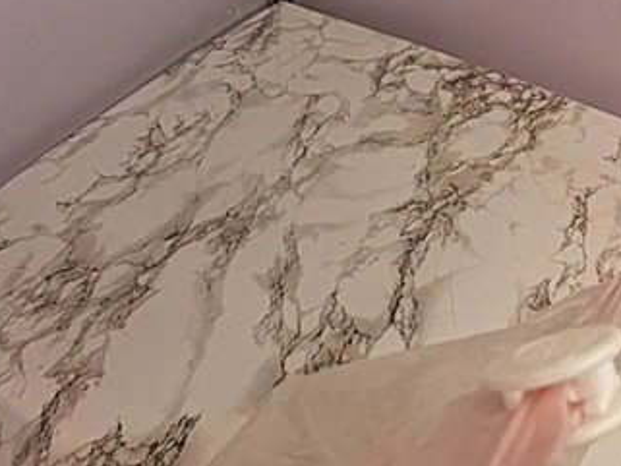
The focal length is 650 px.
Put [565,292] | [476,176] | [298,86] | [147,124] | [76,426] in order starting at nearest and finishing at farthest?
[76,426], [565,292], [476,176], [147,124], [298,86]

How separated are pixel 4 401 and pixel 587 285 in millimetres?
480

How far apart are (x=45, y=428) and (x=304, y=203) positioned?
11.82 inches

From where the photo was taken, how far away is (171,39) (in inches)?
30.23

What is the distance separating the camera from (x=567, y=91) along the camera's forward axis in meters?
0.767

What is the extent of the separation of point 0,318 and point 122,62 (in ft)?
1.130

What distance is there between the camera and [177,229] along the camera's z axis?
572 mm

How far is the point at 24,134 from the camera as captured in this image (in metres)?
0.631

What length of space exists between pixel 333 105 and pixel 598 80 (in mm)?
333

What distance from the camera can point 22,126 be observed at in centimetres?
62.4

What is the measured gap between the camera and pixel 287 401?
45.4cm

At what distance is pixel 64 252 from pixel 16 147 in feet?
0.511

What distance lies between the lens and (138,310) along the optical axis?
1.667 feet

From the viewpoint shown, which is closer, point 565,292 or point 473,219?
point 565,292

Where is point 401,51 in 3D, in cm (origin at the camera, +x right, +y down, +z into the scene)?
(11.3, -22.9, 79.6)

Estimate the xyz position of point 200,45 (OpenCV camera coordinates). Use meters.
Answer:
(-0.144, -0.236, 0.804)

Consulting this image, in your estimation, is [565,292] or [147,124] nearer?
[565,292]

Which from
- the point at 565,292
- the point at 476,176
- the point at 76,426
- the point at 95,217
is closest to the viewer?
the point at 76,426

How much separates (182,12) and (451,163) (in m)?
0.383

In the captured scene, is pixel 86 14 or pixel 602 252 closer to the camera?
pixel 602 252

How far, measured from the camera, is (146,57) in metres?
0.745

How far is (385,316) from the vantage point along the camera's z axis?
1.667ft

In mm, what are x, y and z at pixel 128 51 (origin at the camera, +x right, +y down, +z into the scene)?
(-213, -204, 713)
